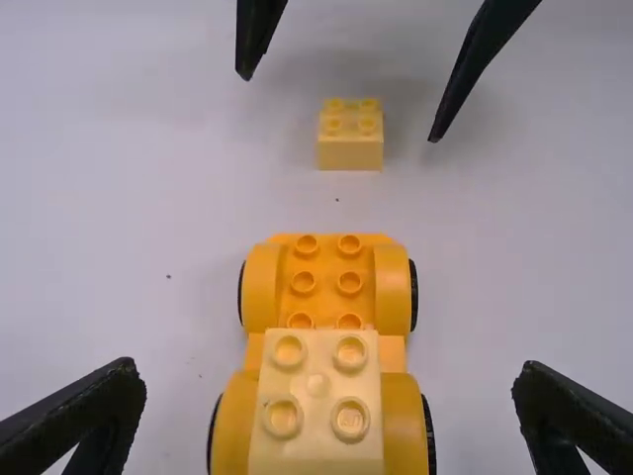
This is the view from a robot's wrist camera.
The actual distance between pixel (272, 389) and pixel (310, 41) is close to 26.5 cm.
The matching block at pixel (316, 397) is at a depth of 9.7 cm.
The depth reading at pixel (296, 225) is 18.2 cm.
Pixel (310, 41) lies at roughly 28.6 cm from the camera.
